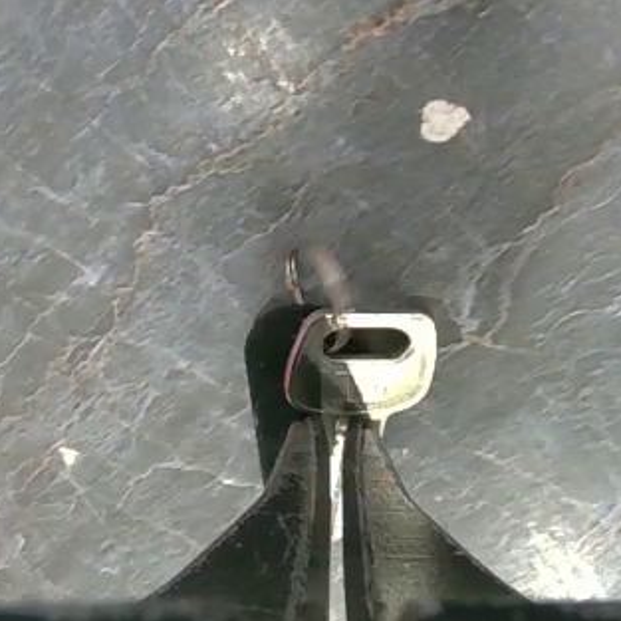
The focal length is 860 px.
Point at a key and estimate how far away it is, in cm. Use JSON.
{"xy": [379, 362], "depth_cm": 14.1}
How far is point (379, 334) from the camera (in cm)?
14.2
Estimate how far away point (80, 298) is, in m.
0.15
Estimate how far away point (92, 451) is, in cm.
16.7
